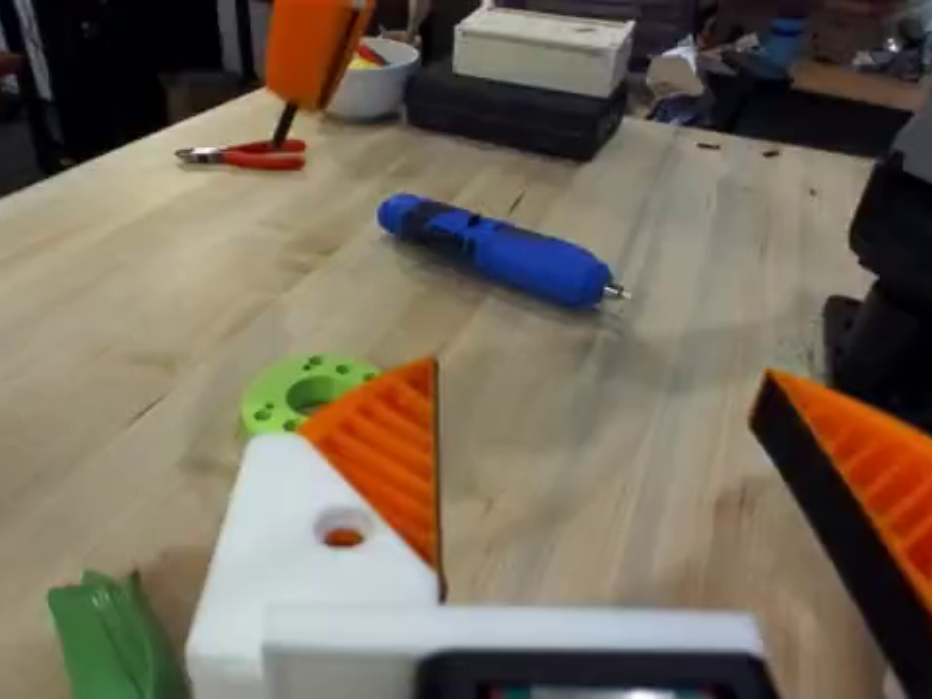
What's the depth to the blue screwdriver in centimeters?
Around 54.1 cm
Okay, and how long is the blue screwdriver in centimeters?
Around 21.5 cm
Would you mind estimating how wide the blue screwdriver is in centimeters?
Around 4.5 cm
